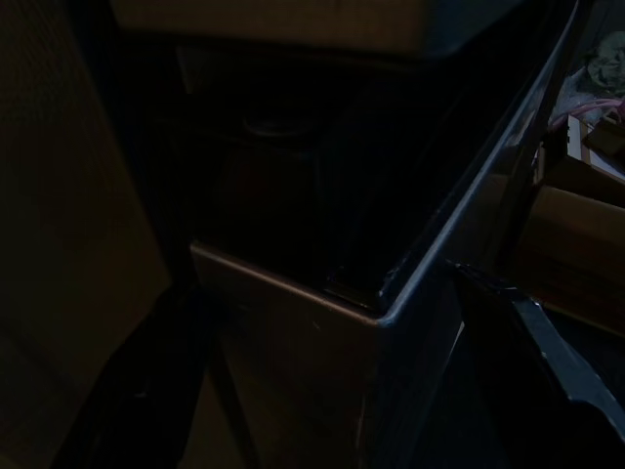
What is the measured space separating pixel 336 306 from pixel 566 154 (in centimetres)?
100.8

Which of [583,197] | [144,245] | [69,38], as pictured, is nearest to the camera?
[69,38]

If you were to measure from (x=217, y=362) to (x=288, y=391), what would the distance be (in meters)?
0.02

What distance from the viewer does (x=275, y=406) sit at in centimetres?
11.4

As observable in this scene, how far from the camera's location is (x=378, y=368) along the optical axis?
80 millimetres

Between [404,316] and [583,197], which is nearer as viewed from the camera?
[404,316]

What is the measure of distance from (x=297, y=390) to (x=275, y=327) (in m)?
0.02

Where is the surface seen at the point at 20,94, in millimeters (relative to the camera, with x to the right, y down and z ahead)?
(-59, -27, 78)

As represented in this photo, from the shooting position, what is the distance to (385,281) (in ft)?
0.26

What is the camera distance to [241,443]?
13.8cm

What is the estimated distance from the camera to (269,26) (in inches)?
2.15

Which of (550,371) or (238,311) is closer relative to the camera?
(550,371)

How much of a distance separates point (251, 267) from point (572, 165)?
1020mm

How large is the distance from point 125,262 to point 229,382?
48mm

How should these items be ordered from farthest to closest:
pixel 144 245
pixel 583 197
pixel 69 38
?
pixel 583 197 → pixel 144 245 → pixel 69 38

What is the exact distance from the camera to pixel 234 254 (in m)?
0.08

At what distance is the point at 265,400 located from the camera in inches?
4.53

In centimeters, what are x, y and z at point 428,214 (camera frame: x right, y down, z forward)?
(2.6, -0.4, 9.4)

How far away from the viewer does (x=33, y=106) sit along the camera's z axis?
77 millimetres

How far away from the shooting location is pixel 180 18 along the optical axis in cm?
8.6

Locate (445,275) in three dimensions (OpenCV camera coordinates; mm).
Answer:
(34, 12, 107)

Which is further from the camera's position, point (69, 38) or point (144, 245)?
point (144, 245)
